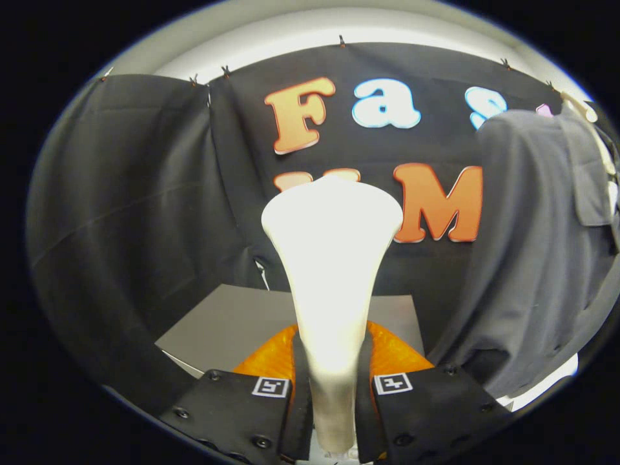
(1) How far does the spot at pixel (449, 309) lie from the point of view of this shot in mm? Reply in plain English.
Solution: The camera is 682 mm from the spot at pixel (449, 309).
(2) How far does the spot at pixel (414, 147) lie from the point of view of this shot in mm? Reply in plain English.
Solution: The camera is 634 mm from the spot at pixel (414, 147).
(3) How far does the spot at pixel (232, 197) lie from the point of view of this shot in mm? Reply in plain English.
Solution: The camera is 962 mm from the spot at pixel (232, 197).
(4) How far does the white garment steamer @ (332, 271) lie from the point of view of this shot in mm? Reply in plain English.
Solution: The camera is 105 mm from the white garment steamer @ (332, 271).
(5) How far does the spot at pixel (201, 256) lie from the point of view of this shot in mm? Reply in plain English.
Solution: The camera is 826 mm from the spot at pixel (201, 256).
(6) How far does the spot at pixel (237, 219) lie from the point of view of this shot in mm? Reply in plain English.
Solution: The camera is 1003 mm from the spot at pixel (237, 219).
